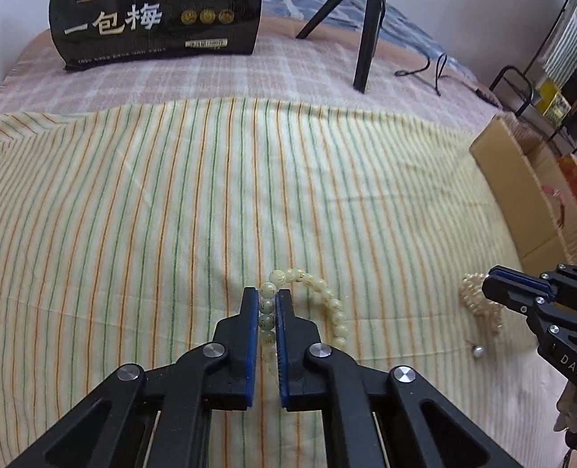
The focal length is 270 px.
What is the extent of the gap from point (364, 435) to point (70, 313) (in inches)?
5.68

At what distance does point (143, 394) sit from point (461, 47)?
219.3 cm

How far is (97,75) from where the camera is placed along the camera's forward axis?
0.20 meters

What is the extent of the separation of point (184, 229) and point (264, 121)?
4.35 inches

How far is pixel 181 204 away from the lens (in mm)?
153

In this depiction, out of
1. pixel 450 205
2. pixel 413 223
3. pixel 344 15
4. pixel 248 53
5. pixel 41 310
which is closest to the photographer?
pixel 41 310

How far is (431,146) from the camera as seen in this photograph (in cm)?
24.6

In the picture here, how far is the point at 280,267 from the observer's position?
0.497ft

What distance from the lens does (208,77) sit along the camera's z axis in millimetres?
221

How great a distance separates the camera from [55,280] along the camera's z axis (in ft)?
0.36

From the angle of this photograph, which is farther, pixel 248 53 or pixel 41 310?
pixel 248 53

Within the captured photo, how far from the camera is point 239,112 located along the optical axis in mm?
201

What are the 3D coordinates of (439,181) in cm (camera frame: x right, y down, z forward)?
(14.1, -4.8, 22.5)

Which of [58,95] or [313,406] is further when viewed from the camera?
[58,95]

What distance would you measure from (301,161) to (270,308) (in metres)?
0.11

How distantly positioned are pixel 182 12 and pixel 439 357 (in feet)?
1.21

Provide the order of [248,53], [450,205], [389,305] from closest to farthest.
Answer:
[389,305]
[450,205]
[248,53]

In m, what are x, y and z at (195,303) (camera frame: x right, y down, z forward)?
(-0.046, 0.036, 0.130)

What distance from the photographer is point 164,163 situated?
0.534 ft

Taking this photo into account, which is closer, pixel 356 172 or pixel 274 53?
pixel 356 172

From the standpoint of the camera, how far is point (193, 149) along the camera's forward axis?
0.17 metres

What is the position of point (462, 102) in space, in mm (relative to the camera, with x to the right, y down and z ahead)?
(299, -217, 357)

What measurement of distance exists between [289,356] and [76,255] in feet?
0.42
